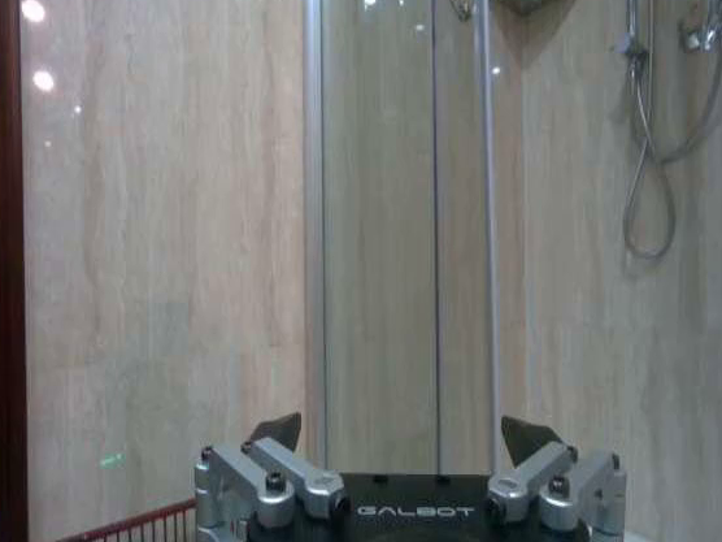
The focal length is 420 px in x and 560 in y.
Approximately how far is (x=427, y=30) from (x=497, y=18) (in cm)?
78.2

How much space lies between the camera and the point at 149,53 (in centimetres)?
81.3

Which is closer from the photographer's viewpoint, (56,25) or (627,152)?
(56,25)

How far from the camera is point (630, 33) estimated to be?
113.2 cm

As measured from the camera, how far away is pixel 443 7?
0.675m

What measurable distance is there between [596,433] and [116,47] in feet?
4.501

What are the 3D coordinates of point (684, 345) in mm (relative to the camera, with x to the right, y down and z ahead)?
(834, 143, 1049)

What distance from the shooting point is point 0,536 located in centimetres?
65.9

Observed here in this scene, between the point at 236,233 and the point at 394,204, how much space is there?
0.339m

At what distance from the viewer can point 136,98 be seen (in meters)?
0.797

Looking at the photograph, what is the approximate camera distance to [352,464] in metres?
0.845

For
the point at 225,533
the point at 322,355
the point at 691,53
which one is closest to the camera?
the point at 225,533

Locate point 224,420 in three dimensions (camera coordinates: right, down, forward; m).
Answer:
(-0.275, 0.226, 0.856)

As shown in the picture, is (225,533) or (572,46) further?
(572,46)

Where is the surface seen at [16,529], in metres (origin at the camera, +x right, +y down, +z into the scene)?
(-0.529, 0.299, 0.669)

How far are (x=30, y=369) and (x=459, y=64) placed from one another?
2.533 ft

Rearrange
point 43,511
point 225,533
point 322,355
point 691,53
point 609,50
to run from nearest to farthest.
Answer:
point 225,533 → point 43,511 → point 322,355 → point 691,53 → point 609,50

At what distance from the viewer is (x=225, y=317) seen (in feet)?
2.842

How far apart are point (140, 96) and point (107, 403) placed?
417mm

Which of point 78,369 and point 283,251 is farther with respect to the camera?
point 283,251

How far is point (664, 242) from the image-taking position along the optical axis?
1101 millimetres

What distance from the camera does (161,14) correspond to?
82.7 cm

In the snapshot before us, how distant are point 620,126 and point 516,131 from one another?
1.063ft
